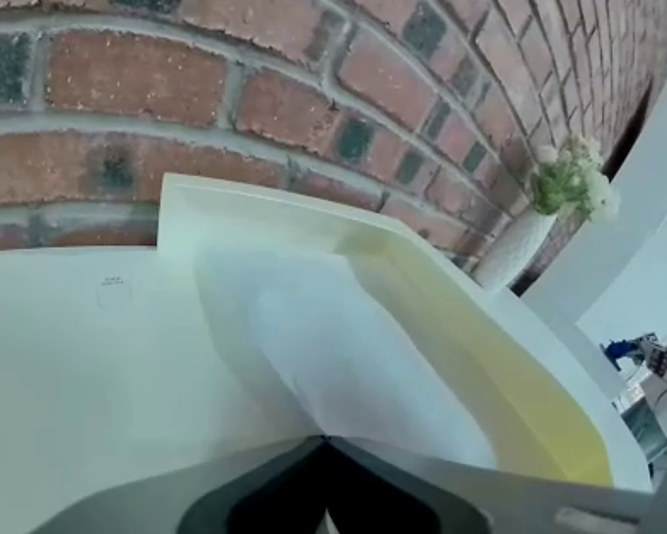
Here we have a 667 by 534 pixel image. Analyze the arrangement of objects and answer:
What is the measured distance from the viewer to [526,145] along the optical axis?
0.370m

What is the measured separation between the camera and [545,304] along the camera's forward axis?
91.2cm

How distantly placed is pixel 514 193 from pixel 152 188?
0.571 metres

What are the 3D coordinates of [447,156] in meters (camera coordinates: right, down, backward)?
(0.136, -0.137, -0.295)

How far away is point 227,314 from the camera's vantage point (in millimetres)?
146

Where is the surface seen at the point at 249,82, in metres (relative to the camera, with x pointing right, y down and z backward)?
(-0.053, -0.123, -0.153)

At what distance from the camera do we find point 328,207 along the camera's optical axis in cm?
21.4

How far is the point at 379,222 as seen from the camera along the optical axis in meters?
0.250

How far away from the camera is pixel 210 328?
0.448 ft

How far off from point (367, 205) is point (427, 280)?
10.6 cm

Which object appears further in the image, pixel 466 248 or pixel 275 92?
pixel 466 248

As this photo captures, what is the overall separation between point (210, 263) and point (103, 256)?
74mm

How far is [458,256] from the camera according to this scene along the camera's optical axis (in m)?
0.497

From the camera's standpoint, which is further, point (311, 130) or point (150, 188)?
point (311, 130)

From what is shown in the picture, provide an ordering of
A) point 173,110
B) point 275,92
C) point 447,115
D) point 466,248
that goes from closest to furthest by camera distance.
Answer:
point 173,110, point 275,92, point 447,115, point 466,248

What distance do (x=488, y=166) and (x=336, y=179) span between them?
0.263 meters

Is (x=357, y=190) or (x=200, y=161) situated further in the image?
(x=357, y=190)

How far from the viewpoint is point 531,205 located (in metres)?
0.402

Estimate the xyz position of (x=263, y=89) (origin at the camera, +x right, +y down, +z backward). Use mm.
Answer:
(-46, -122, -160)

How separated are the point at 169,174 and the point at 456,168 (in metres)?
0.319

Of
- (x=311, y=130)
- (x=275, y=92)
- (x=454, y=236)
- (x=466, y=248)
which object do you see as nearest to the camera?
(x=275, y=92)

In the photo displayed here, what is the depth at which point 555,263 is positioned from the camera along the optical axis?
2.915 feet

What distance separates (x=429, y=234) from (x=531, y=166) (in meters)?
0.281
